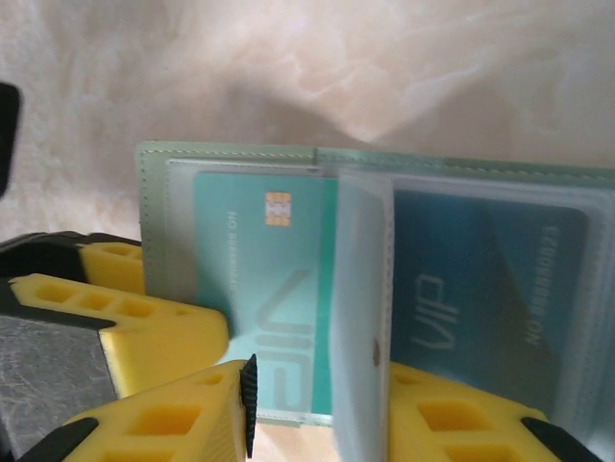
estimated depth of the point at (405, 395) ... 0.071 m
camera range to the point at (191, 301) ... 0.134 m
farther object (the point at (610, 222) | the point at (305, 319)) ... The point at (305, 319)
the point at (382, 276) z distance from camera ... 0.081 m
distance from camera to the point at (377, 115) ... 0.115 m
